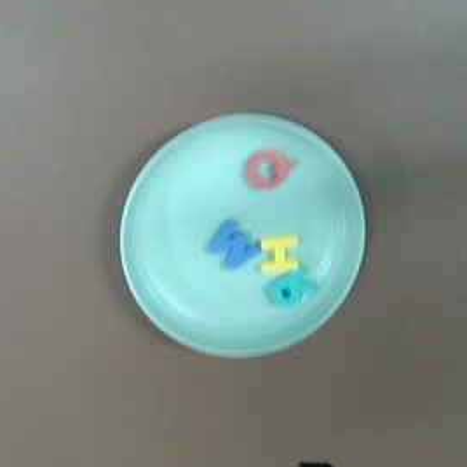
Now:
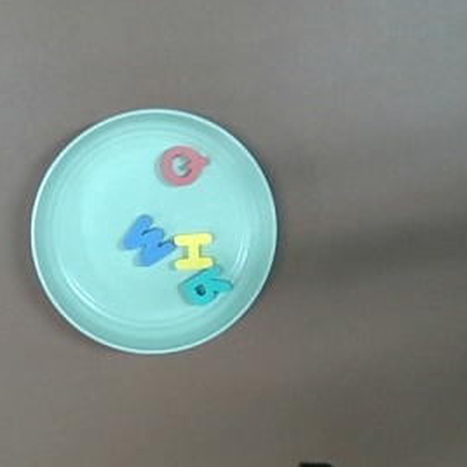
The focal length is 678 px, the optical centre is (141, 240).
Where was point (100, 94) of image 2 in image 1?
[187, 97]
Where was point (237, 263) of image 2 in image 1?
[323, 266]
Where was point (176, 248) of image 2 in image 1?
[262, 250]
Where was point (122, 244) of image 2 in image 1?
[208, 246]
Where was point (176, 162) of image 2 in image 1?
[263, 166]
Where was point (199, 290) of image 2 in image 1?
[284, 292]
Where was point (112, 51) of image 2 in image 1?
[200, 53]
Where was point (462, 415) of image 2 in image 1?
out of view
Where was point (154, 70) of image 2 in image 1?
[243, 72]
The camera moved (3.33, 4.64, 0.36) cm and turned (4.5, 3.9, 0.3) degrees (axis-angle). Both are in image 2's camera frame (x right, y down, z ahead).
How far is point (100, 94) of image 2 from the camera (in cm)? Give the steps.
In image 1: (187, 97)
Lens distortion: small
With the camera's turn undone = (187, 97) rotated by (-4.5, -3.9, -0.3) degrees = (140, 152)
Parallax in y = 152 - 94 = 58 px
Pixels from centre = 152 - 240 = -88 px
Depth = (focal length * move down - pixels from centre * move ahead) / parallax = (678 * 4.64 - (-88) * 0.36) / 58 = (3145.92 - (-31.68)) / 58 = 3177.6 / 58 = 54.8 cm
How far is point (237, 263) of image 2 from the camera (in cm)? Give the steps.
In image 1: (323, 266)
Lens distortion: small
With the camera's turn undone = (323, 266) rotated by (-4.5, -3.9, -0.3) degrees = (276, 318)
Parallax in y = 318 - 263 = 55 px
Pixels from centre = 318 - 240 = 78 px
Depth = (focal length * move down - pixels from centre * move ahead) / parallax = (678 * 4.64 - 78 * 0.36) / 55 = (3145.92 - 28.08) / 55 = 3117.84 / 55 = 56.7 cm
